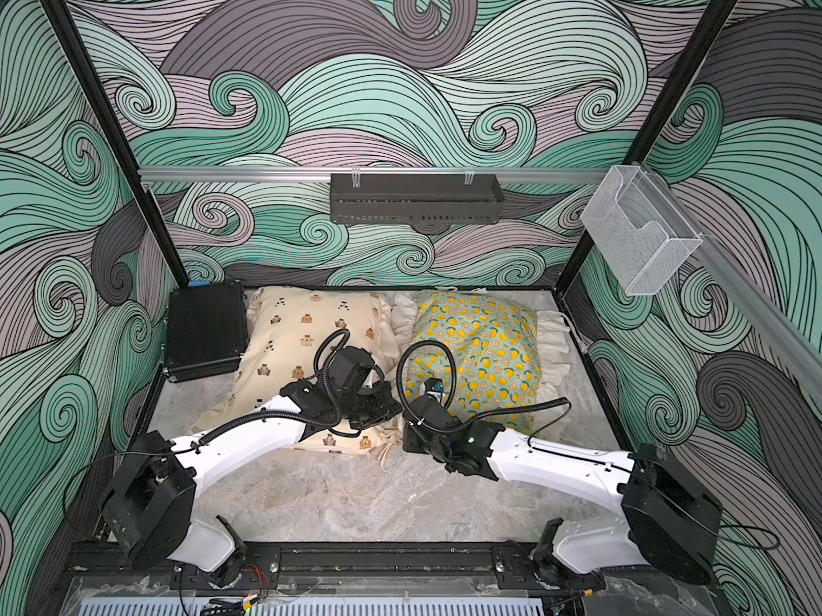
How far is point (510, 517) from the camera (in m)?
0.811
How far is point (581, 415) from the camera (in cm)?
96.6
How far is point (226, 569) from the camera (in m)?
0.645
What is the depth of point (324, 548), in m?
0.782
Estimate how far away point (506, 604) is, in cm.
71.5
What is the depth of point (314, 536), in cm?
78.6
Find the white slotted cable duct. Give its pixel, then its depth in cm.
(522, 608), 70.9 cm
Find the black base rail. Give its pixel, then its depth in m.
(262, 568), 0.740 m
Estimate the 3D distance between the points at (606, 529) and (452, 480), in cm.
34.9
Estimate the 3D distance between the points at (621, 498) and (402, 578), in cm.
46.3
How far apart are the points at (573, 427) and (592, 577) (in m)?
0.311
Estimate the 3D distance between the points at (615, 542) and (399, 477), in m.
0.432
